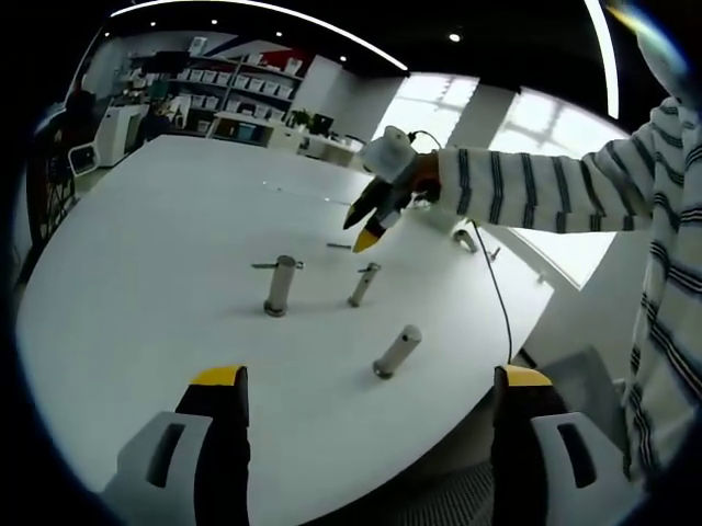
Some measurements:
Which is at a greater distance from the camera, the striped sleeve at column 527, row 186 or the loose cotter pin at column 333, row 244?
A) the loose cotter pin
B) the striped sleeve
A)

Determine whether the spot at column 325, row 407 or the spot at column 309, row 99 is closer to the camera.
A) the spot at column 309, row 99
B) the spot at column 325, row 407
B)

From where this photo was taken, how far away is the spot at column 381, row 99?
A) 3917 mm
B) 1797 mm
A)

